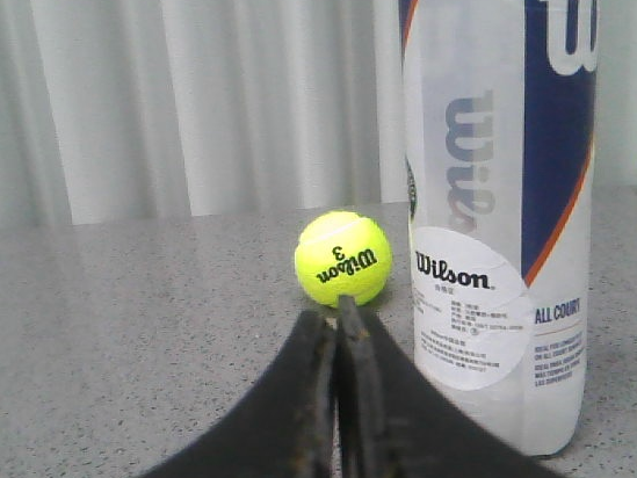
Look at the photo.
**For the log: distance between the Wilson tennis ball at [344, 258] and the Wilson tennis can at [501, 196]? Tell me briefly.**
I get 0.176 m.

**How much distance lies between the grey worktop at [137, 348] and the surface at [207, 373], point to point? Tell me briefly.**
Looks like 0.066 m.

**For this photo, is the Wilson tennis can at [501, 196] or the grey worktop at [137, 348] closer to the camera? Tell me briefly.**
It looks like the Wilson tennis can is nearer.

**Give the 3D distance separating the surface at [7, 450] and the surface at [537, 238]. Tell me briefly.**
roughly 0.269 m

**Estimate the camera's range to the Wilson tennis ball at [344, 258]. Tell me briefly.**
Close to 0.375 m.

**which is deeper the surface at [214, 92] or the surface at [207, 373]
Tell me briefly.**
My answer is the surface at [214, 92].

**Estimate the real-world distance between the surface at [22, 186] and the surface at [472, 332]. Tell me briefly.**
Straight line: 0.651 m.

